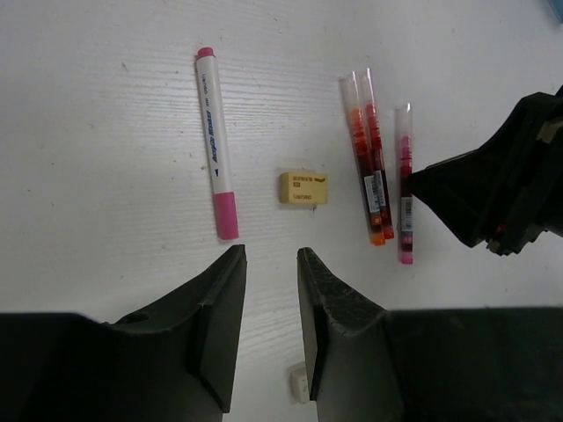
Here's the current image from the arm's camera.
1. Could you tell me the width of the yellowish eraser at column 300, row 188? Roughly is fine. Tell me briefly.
0.02 meters or so.
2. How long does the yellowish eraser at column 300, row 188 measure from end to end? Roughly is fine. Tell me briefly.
Around 0.03 meters long.
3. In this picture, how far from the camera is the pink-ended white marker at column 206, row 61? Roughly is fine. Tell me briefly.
0.21 meters or so.
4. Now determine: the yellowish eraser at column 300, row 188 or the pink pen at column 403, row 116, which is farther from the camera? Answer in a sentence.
The pink pen is further away.
